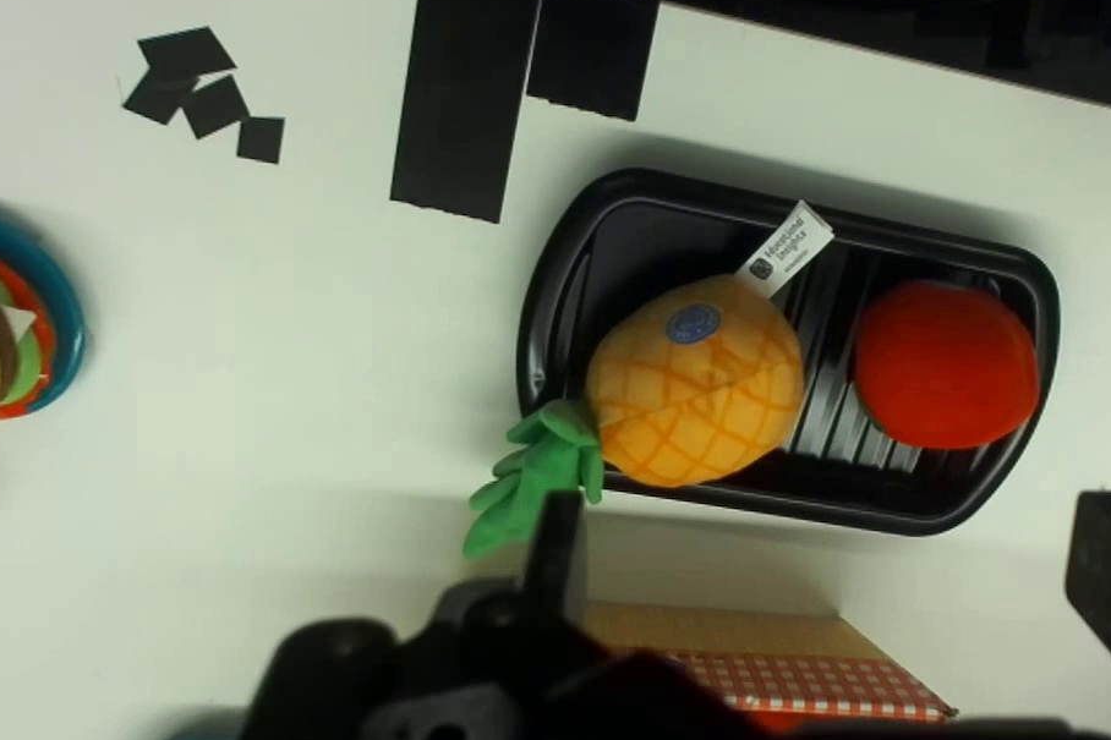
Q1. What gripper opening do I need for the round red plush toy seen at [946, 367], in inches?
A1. I'd say 3.1 in.

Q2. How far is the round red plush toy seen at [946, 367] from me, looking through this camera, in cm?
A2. 38.5 cm, roughly.

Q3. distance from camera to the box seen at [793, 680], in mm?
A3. Its depth is about 430 mm.

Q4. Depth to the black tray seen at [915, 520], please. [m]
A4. Maybe 0.463 m.

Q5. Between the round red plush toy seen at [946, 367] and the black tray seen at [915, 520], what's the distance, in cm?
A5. Approximately 10.9 cm.

